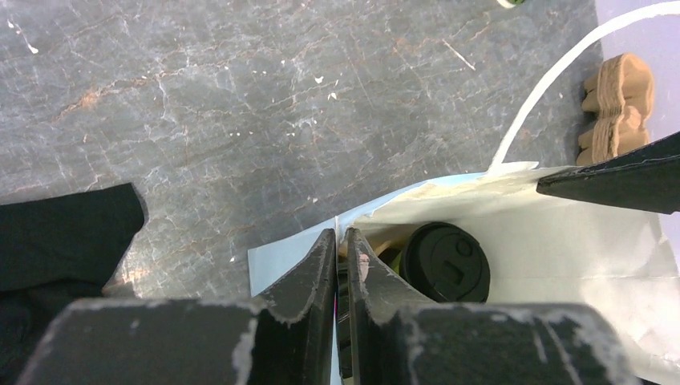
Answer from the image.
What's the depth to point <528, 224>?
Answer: 280 millimetres
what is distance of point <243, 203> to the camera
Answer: 368 millimetres
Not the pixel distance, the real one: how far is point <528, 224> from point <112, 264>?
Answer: 357 millimetres
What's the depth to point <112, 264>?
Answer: 304 millimetres
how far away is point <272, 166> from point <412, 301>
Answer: 327 millimetres
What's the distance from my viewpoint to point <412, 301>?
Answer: 75 millimetres
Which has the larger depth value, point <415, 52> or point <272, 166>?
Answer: point <415, 52>
